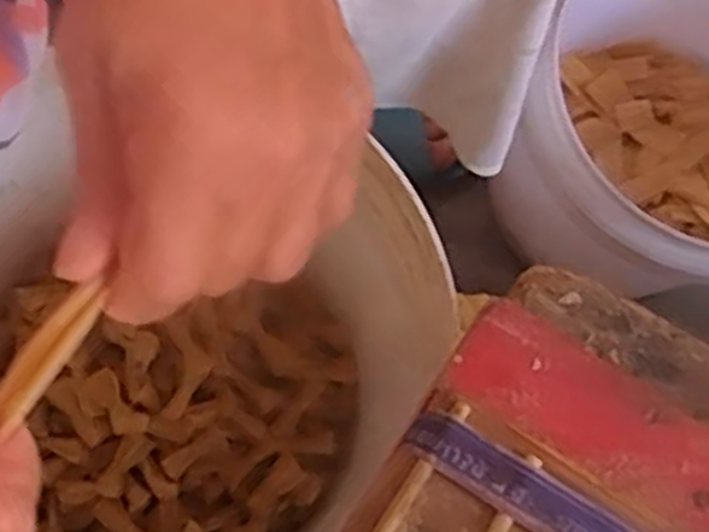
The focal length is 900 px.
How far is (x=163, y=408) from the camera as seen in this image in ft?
1.88

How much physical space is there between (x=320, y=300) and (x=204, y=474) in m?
0.15

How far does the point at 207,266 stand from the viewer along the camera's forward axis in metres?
0.23

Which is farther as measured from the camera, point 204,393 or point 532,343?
point 204,393

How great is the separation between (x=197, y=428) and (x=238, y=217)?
0.38 meters

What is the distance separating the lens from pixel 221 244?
0.768 feet

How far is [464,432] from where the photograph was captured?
0.964 feet

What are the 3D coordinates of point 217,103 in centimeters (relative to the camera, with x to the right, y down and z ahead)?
(-3.3, -3.9, 21.8)

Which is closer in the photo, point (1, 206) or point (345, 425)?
point (1, 206)

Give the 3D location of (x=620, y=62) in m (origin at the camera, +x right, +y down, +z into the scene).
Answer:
(0.223, -0.171, 0.797)

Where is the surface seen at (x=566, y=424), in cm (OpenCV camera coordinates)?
(7.4, 5.6, 32.1)

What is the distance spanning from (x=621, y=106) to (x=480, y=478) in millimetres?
579

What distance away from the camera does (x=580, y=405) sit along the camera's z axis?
0.32m

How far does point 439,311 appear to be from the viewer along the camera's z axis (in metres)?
0.42

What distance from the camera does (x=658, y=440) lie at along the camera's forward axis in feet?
1.06

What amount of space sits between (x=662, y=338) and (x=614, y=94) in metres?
0.50

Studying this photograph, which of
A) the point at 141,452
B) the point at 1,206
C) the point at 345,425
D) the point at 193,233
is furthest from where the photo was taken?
the point at 345,425

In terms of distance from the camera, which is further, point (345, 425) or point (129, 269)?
point (345, 425)

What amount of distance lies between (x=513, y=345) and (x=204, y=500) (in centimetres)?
35.8

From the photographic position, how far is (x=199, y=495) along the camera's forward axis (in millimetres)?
615

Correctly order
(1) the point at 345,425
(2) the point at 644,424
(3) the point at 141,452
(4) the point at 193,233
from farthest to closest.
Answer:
(1) the point at 345,425 → (3) the point at 141,452 → (2) the point at 644,424 → (4) the point at 193,233

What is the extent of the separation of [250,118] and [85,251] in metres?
0.06

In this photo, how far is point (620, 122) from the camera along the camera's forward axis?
2.624 ft
